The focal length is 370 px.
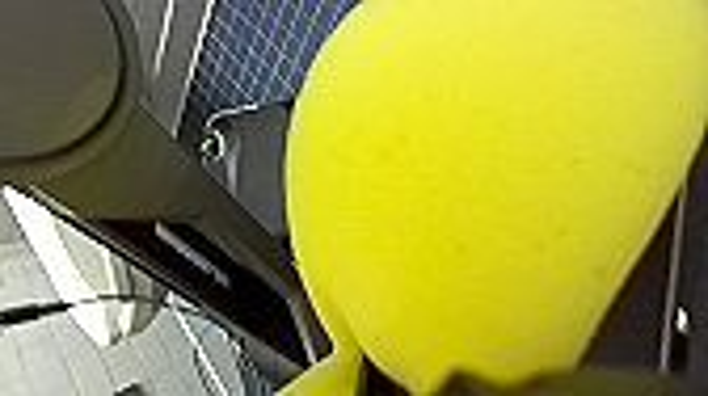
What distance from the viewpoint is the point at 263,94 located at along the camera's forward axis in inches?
36.66

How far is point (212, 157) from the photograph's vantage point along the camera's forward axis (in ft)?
2.067

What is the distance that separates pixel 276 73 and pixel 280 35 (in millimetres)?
86

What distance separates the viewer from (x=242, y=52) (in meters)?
0.958

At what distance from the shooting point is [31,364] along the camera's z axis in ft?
3.477

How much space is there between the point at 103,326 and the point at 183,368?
25.40 inches

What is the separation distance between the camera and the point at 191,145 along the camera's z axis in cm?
119.1

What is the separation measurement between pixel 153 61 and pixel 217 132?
59.9 centimetres

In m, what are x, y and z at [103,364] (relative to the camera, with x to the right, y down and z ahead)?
(-0.742, 0.504, 1.127)

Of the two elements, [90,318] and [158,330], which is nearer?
[90,318]

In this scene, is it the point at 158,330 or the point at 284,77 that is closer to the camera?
the point at 284,77

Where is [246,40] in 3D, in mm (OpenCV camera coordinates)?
(-249, -412, 937)

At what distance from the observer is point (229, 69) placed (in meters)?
1.003

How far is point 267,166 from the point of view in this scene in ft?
1.809

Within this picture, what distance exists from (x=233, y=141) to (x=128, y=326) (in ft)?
1.279

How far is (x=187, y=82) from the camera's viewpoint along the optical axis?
1137 mm

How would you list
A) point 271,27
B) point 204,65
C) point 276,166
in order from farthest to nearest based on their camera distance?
point 204,65 > point 271,27 > point 276,166
